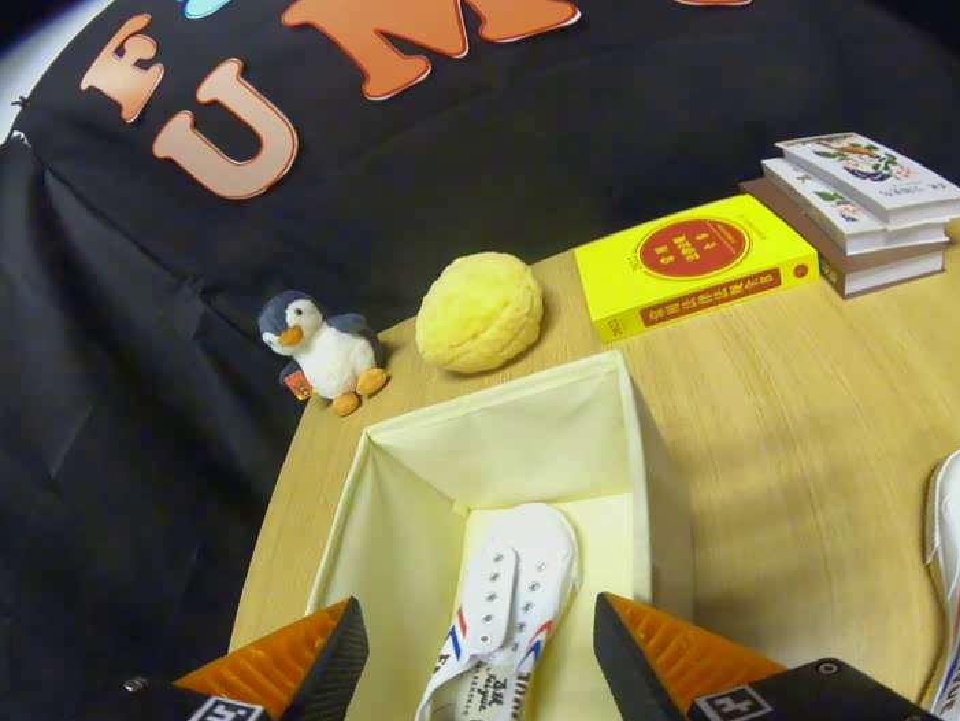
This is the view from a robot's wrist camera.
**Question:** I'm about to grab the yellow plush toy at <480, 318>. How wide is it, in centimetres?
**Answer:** 14.5 cm

